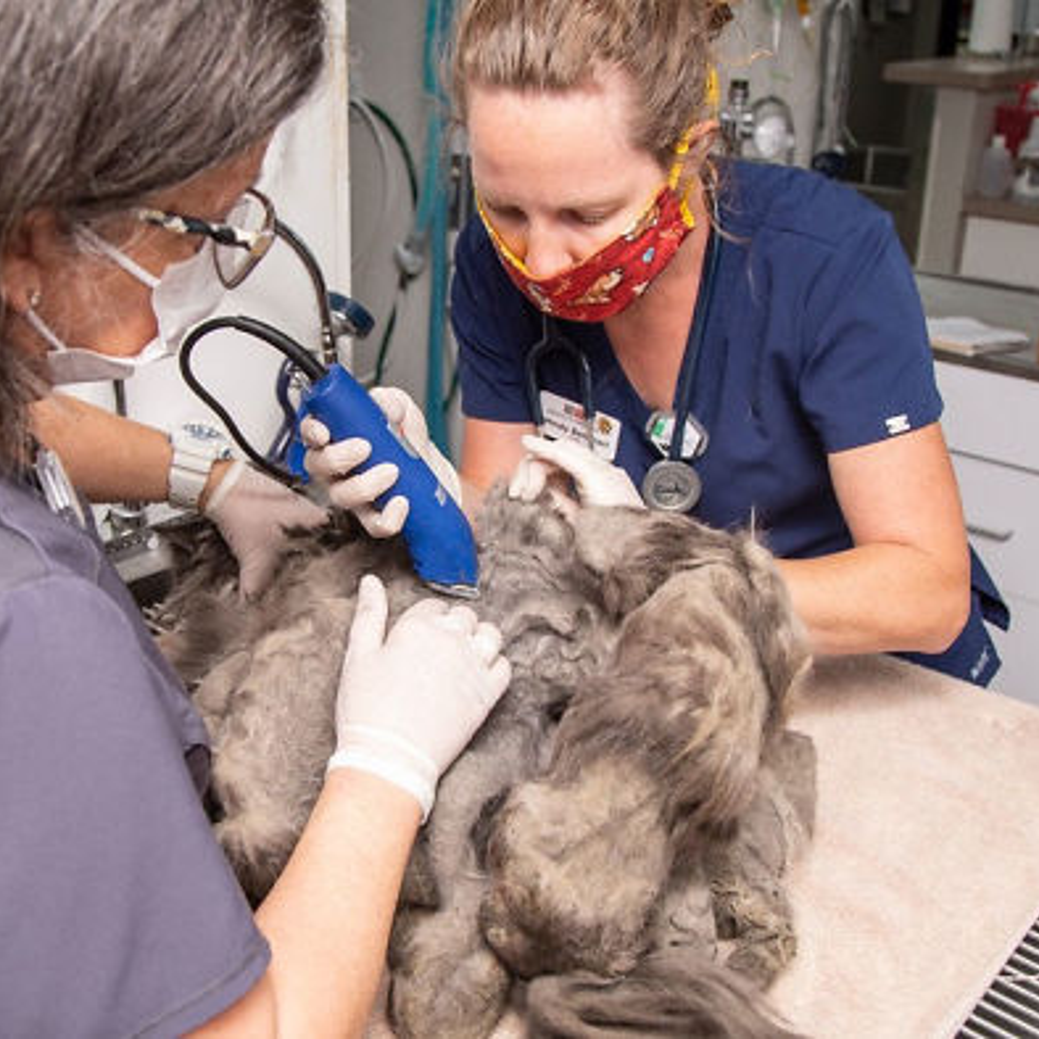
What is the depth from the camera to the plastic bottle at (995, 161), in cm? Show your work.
Opposite edges: (999, 133), (993, 196)
Actual span parallel to the image plane ≈ 18.4 cm
Span in pixels = √((999 - 993)² + (196 - 133)²) = 63 px
Focal length ≈ 1270 px
Depth = focal length · actual span / span in pixels = 1270 · 18.4 / 63 = 370.9 cm
